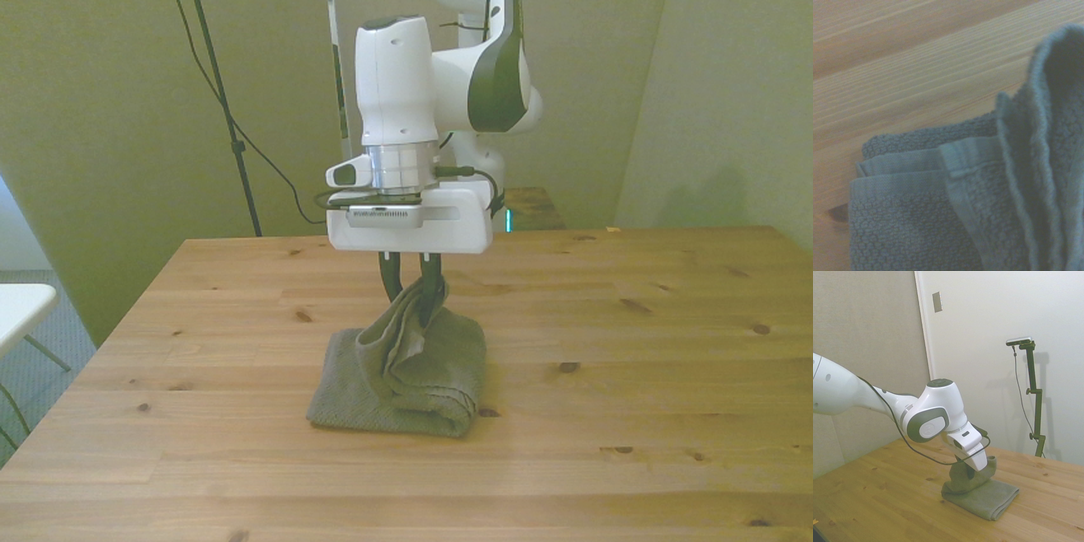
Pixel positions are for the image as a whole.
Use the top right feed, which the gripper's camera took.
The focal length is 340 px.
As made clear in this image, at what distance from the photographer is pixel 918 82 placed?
10.51 inches

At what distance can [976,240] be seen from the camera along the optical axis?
8.05 inches

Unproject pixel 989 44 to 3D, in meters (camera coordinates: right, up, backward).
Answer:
(0.032, 0.072, -0.271)

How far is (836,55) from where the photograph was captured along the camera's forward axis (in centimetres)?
28.2

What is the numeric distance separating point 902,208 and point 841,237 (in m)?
0.053

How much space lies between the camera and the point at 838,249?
23.3 cm

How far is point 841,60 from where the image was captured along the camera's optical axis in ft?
0.919

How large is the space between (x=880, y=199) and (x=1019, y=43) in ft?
0.518

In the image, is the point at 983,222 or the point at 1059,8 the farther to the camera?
the point at 1059,8

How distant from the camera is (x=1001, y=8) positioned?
28.0 cm

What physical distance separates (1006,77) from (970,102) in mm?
34

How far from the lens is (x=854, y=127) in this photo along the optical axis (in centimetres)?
26.0

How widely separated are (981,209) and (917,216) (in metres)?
0.042

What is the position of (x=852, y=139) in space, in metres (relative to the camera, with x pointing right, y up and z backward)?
(-0.072, -0.003, -0.257)

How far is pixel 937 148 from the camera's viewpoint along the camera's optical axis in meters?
0.230
